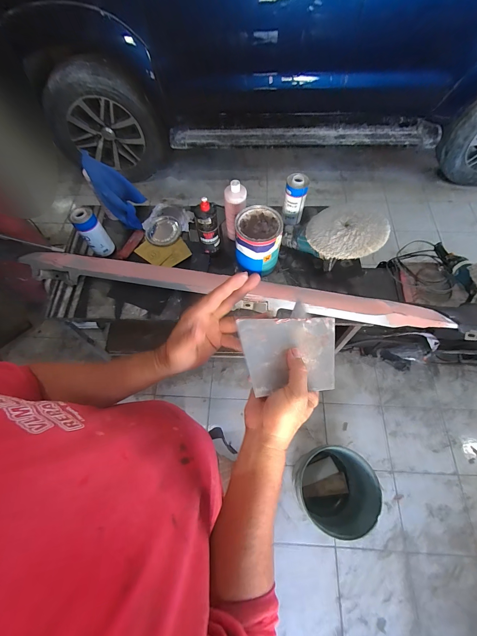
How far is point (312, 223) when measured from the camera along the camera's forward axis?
0.980m

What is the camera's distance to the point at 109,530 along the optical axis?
217 mm

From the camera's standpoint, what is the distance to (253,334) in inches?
13.82

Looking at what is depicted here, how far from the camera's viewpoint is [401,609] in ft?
3.778

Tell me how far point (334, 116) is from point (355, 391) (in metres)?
1.845

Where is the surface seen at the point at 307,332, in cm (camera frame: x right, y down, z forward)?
(9.5, 2.1, 37.6)

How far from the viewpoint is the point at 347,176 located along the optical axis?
2390mm

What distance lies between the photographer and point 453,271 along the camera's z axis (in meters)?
1.305

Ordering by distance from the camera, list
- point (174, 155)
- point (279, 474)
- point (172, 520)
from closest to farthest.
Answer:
point (172, 520), point (279, 474), point (174, 155)

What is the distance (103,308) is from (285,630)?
152.7 cm

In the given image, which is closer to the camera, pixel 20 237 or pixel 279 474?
pixel 279 474

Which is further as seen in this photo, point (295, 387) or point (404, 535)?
point (404, 535)

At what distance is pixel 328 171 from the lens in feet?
7.644

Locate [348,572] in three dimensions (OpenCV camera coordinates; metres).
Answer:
(0.481, 1.115, 1.194)

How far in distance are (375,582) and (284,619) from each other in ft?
1.396

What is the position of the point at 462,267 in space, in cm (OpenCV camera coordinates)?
(105.1, -23.7, 128.0)

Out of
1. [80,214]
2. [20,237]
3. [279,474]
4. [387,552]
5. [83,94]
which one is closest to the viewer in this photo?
[279,474]

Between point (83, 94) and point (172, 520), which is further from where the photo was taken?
point (83, 94)

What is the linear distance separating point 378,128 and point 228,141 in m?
1.129

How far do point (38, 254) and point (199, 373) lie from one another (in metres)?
0.958

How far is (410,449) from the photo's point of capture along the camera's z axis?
1390 mm

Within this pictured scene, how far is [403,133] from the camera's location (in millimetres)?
2070

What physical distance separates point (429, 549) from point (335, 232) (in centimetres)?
145.6
